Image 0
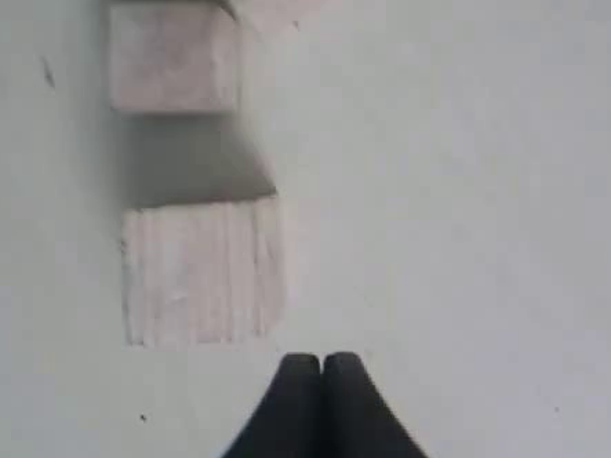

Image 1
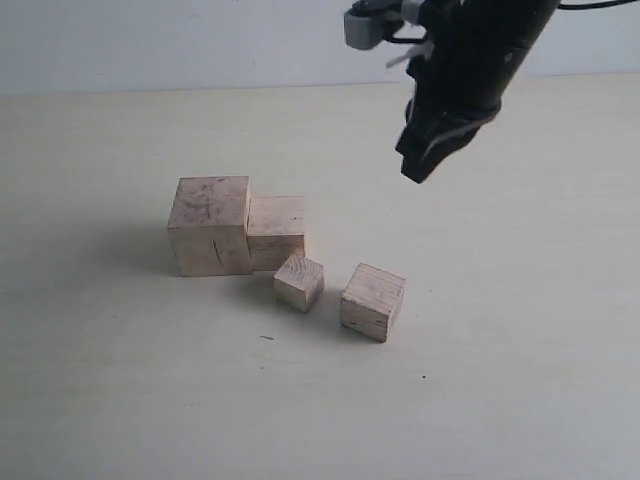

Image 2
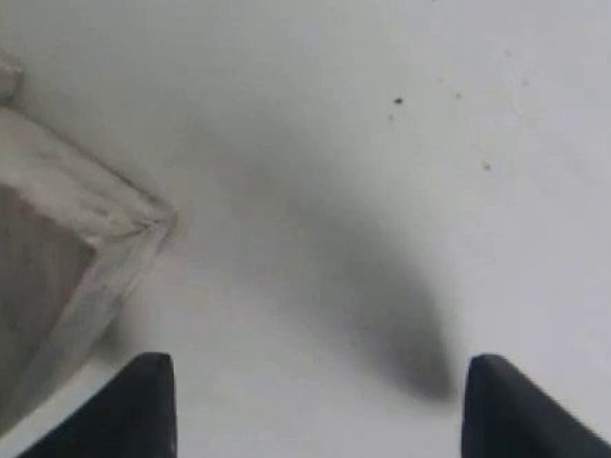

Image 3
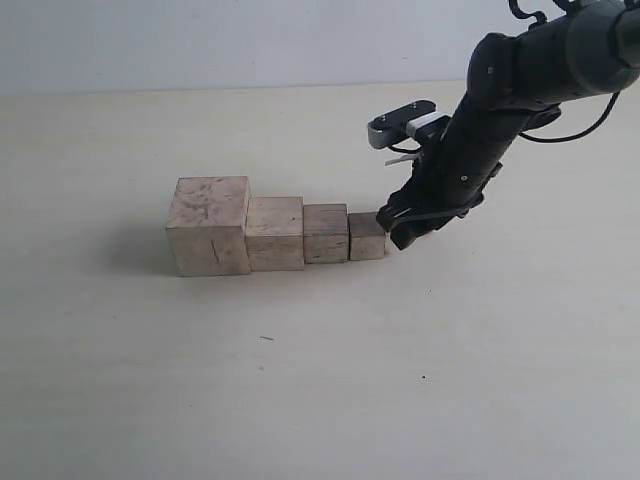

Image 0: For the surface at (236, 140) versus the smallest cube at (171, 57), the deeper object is the surface at (236, 140).
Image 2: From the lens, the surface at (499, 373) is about 10.7cm away.
